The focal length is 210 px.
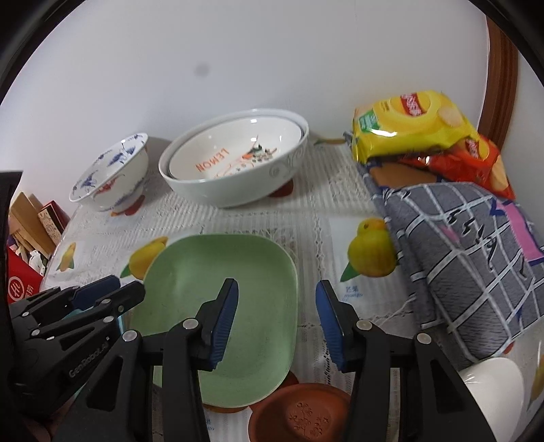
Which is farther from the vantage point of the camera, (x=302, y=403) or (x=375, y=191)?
(x=375, y=191)

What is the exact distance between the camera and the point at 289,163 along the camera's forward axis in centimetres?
20.1

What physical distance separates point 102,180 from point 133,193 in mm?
118

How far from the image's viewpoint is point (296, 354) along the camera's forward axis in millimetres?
143

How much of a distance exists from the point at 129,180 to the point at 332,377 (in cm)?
34.4

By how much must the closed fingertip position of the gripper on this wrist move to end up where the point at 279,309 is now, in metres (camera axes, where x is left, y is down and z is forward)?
(-0.002, 0.027, 0.035)

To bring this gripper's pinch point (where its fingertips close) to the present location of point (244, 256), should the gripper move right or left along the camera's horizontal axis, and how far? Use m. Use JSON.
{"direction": "left", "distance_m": 0.030}

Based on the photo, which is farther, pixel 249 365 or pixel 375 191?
pixel 375 191

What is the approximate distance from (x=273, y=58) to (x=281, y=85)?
0.158 feet

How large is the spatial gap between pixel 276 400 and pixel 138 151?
334 mm

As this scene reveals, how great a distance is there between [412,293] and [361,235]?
7.8 cm

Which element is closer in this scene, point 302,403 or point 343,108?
point 302,403

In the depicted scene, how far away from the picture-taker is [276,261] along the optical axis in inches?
6.78

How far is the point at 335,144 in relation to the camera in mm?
324

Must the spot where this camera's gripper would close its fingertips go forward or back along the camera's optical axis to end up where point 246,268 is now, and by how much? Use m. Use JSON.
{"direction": "forward", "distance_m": 0.058}

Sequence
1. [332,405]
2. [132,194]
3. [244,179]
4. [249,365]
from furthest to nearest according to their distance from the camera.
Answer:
[132,194] → [244,179] → [249,365] → [332,405]

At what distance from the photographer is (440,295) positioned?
11.4 centimetres

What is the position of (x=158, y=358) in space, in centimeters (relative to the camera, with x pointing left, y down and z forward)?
(4.6, 5.0, 6.2)

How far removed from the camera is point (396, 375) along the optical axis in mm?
115

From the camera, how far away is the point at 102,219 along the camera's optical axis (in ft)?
0.947

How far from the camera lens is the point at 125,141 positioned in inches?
12.20

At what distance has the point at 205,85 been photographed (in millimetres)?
271

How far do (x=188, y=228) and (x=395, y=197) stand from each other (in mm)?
230

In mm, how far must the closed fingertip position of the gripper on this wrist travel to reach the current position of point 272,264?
48

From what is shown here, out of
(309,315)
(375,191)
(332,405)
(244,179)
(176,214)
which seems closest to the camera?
(332,405)

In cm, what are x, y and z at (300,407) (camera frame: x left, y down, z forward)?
(-1.6, 11.7, 10.2)

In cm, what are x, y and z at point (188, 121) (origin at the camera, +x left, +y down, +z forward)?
(15.9, -19.9, 31.6)
